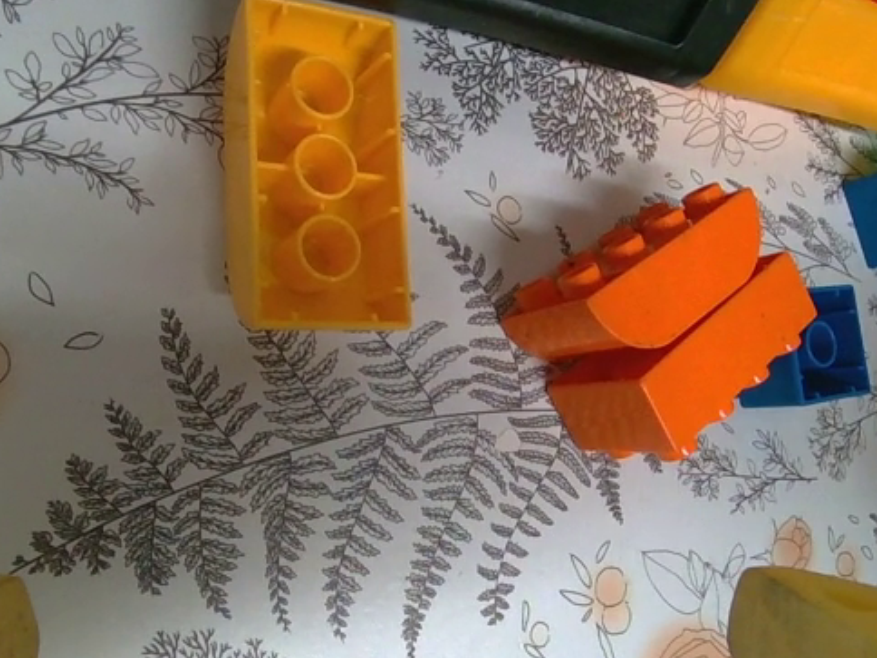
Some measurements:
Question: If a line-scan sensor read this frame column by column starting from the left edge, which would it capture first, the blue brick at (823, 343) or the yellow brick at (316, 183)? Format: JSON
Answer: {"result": "the yellow brick"}

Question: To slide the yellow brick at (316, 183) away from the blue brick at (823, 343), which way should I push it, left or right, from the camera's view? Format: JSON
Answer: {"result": "left"}

